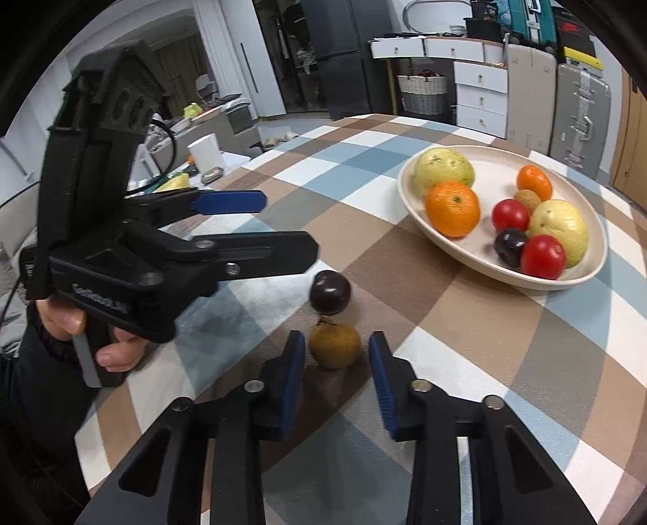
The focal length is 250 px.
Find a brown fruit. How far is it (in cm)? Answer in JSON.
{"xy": [335, 345], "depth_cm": 11.8}
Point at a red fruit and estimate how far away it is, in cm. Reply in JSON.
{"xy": [542, 256], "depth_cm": 11.0}
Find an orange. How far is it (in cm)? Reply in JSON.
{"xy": [452, 208], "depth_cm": 15.8}
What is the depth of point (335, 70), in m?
1.890
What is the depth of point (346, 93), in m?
2.061
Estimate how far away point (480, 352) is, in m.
0.124
